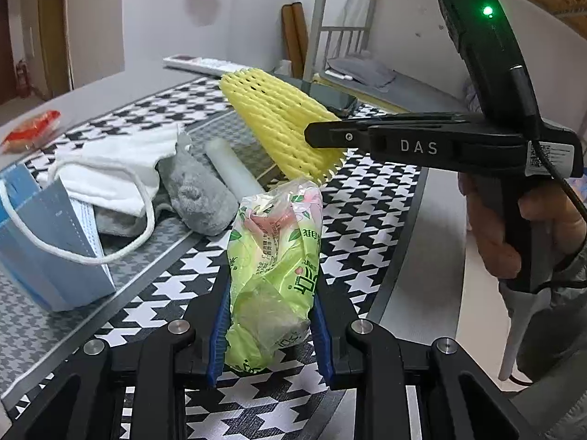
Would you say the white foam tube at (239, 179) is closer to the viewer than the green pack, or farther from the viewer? Farther.
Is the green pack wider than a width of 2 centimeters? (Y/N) Y.
